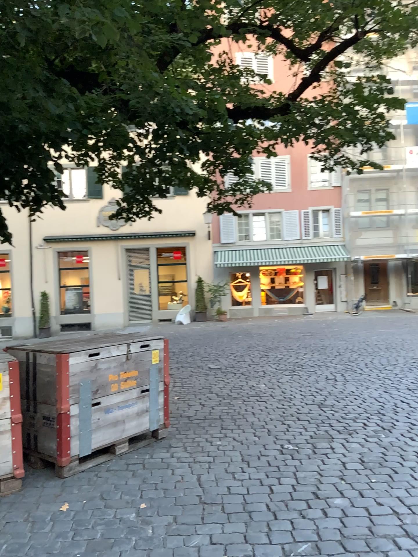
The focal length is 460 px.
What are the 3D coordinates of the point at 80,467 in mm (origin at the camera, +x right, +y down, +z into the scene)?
(-995, 1525, 3627)

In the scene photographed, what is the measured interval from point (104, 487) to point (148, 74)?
367 centimetres

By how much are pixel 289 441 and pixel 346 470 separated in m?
0.71

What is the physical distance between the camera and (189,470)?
3574 mm

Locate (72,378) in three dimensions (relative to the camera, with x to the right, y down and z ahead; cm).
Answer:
(-107, 83, 364)

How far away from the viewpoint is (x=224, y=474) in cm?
348

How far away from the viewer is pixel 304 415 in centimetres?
489

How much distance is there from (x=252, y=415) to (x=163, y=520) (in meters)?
2.21

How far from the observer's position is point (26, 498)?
317cm

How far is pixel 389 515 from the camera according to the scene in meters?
2.84

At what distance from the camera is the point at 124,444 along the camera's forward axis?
4.09 m

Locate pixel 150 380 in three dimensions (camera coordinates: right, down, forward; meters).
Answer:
(-0.54, 1.00, 4.30)

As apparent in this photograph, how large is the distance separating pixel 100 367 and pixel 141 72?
9.22 ft

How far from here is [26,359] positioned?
3.71 meters

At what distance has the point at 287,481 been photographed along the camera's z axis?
3.34 meters

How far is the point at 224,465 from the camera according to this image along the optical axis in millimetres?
3645
